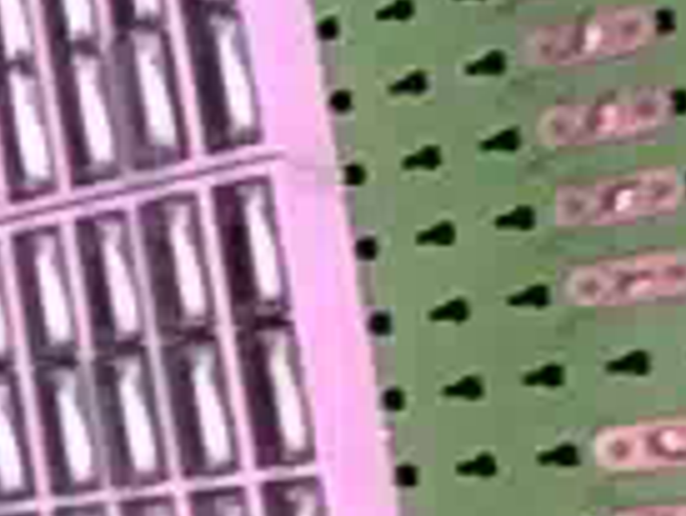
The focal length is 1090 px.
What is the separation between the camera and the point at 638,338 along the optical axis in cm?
67.7

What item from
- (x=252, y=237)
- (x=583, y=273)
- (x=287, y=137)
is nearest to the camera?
(x=252, y=237)

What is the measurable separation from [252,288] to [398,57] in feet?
0.723

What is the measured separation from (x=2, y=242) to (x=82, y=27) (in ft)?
0.429

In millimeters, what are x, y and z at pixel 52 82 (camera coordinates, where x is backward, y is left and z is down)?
(-608, 166, -100)

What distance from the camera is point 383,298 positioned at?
2.339 feet

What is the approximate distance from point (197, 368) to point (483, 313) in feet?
0.678

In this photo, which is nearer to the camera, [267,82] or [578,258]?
[267,82]

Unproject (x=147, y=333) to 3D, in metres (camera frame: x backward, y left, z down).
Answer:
(-0.582, 0.107, 0.041)

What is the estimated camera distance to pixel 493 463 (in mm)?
707

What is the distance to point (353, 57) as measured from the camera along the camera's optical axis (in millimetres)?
728

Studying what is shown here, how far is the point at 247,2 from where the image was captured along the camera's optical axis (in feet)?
1.943

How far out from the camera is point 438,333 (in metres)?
0.704

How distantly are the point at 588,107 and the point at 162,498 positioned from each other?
1.145 ft

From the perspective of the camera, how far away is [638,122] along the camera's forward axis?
685mm

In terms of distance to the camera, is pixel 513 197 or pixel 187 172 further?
pixel 513 197

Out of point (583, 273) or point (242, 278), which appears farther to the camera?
point (583, 273)

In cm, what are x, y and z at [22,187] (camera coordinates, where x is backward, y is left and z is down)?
(-60.8, 18.5, -4.1)

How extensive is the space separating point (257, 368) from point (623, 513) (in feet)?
0.827

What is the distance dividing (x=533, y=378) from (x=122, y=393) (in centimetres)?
26.4

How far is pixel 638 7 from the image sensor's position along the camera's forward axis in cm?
69.0

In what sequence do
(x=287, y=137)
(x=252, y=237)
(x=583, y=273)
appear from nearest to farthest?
(x=252, y=237), (x=287, y=137), (x=583, y=273)

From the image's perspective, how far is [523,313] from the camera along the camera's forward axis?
692mm
